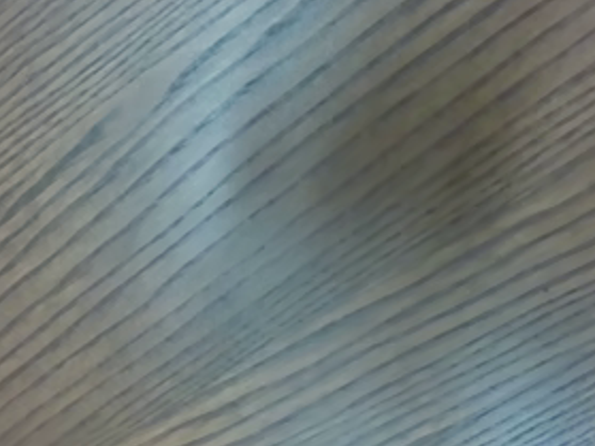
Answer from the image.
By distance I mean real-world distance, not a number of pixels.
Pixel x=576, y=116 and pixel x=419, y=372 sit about 121 millimetres from each other.
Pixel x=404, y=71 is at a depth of 270 millimetres.
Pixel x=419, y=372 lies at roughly 298 millimetres from the camera.
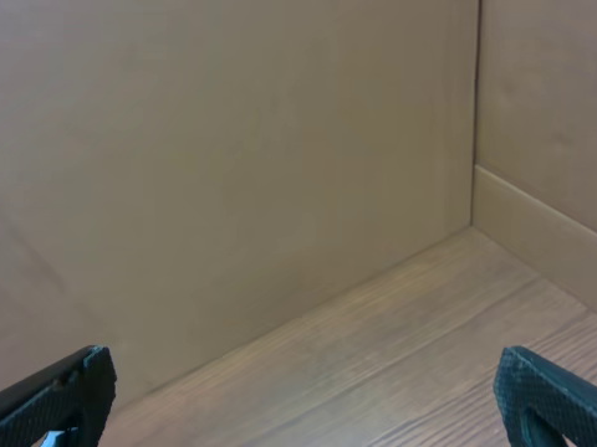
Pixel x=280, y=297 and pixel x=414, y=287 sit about 242 millimetres from each other.
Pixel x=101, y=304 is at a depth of 554 millimetres.
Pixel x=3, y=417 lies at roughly 64 millimetres from the camera.
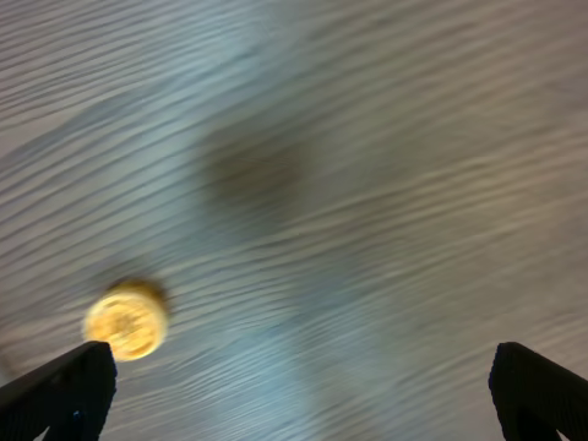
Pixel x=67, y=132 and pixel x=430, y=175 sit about 249 millimetres from each other.
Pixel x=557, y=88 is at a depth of 287 millimetres.
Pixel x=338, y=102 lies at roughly 270 millimetres from the camera.
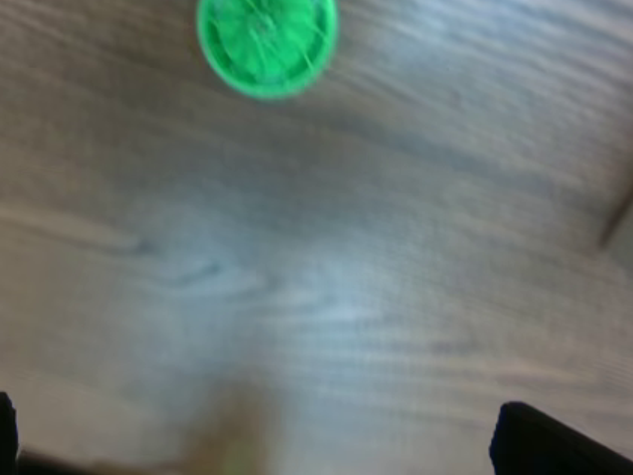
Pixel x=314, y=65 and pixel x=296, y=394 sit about 187 millimetres from each other.
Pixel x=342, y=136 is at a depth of 217 millimetres.
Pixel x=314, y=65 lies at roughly 181 millimetres from the camera.
